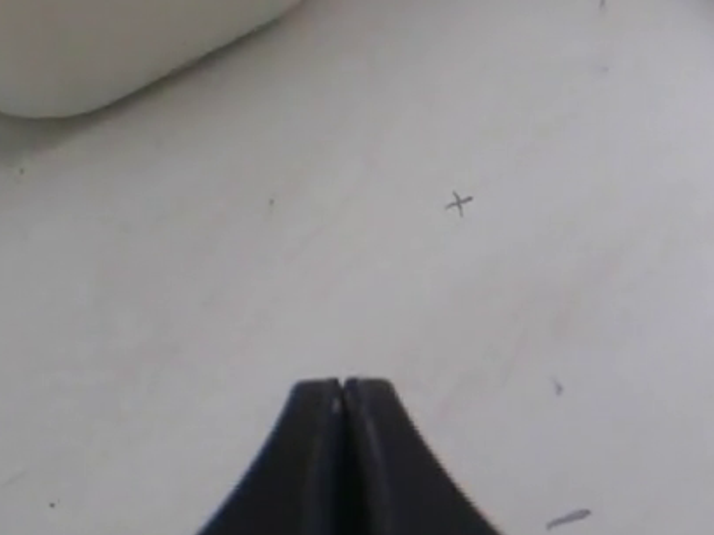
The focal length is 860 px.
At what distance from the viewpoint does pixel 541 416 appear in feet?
0.875

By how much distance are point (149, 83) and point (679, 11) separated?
0.204 m

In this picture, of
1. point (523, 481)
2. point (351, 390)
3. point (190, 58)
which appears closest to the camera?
point (351, 390)

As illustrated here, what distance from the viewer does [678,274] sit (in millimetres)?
289

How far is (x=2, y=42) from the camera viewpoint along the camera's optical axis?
253 millimetres

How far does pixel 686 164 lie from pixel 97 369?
21.1 centimetres

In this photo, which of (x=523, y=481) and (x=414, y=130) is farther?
(x=414, y=130)

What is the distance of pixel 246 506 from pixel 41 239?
221 millimetres

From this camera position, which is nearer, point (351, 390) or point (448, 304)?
point (351, 390)

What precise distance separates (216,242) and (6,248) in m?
0.068

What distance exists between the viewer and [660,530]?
0.256 m

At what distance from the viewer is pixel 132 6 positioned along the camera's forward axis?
263 mm

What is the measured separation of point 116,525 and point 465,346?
0.116m

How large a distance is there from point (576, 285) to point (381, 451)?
0.202 metres

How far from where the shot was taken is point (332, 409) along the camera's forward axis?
0.348 feet

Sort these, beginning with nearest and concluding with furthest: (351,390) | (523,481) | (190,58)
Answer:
(351,390) < (523,481) < (190,58)

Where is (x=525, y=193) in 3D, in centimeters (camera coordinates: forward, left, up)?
(29.8, -5.8, 2.6)

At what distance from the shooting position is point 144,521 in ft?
0.816

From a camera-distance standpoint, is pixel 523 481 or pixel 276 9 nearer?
pixel 523 481

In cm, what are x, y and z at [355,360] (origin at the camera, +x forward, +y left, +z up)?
(27.1, 0.1, -2.9)

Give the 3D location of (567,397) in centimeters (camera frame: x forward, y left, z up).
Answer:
(27.0, -6.4, -3.9)

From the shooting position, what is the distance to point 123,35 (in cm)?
27.2

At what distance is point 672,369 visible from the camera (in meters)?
0.275
